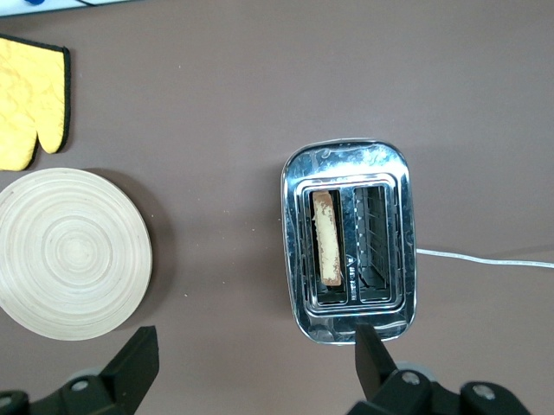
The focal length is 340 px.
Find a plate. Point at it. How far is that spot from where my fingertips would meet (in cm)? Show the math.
Where the fingertips would meet: pixel (257, 330), depth ≈ 16.4 cm
Plate: pixel (75, 250), depth ≈ 59.0 cm
Ahead = object depth − fingertip depth = 59.0 − 16.4 = 42.6 cm
Right of the fingertips ≈ -35.1 cm
Down from the fingertips ≈ 1.4 cm
Total distance = √(ahead² + right² + down²) = √(42.6² + (-35.1)² + 1.4²) = 55.2 cm
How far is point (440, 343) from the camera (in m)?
0.59
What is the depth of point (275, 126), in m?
0.57
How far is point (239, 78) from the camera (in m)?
0.57
